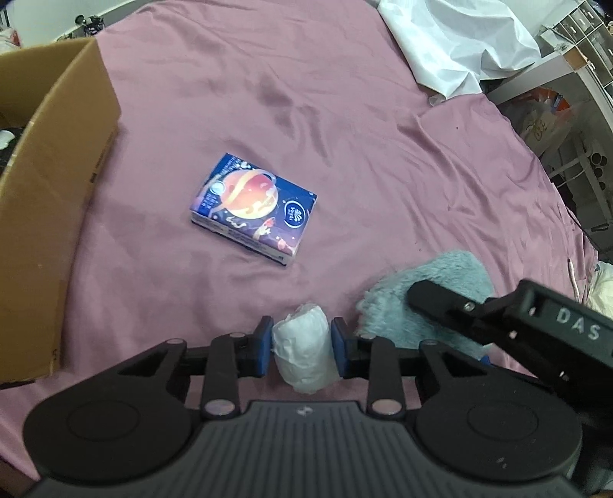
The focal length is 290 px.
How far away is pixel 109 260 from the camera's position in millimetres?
150

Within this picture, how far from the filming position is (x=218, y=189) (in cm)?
16.0

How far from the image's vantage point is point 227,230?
0.161 m

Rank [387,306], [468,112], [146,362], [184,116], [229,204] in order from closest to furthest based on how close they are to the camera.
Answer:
1. [146,362]
2. [387,306]
3. [229,204]
4. [184,116]
5. [468,112]

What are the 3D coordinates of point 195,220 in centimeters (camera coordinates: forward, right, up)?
(16.4, -6.5, 2.1)

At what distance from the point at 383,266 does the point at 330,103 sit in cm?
14.9

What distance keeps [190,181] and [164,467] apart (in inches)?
6.74

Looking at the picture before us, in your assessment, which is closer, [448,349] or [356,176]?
[448,349]

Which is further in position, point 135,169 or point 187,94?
point 187,94

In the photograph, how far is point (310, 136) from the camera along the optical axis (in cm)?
20.7

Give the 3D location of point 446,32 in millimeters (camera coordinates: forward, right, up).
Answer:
(371, 277, 434)

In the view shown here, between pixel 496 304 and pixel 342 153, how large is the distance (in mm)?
164

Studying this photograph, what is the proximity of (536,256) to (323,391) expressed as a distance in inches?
12.82

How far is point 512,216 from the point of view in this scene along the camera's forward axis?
269 millimetres

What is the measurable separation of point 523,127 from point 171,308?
2.903 feet

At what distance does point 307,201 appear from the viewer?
177mm

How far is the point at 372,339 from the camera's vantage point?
0.333 ft

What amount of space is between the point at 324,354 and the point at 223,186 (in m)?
0.110

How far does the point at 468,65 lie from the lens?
1.283ft

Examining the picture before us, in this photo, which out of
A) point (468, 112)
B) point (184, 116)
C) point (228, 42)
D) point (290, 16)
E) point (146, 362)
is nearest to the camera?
point (146, 362)

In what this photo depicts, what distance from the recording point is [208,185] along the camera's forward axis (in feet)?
0.523

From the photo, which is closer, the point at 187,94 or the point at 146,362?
the point at 146,362

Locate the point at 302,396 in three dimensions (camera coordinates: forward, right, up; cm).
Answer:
(15.5, -0.1, -8.4)
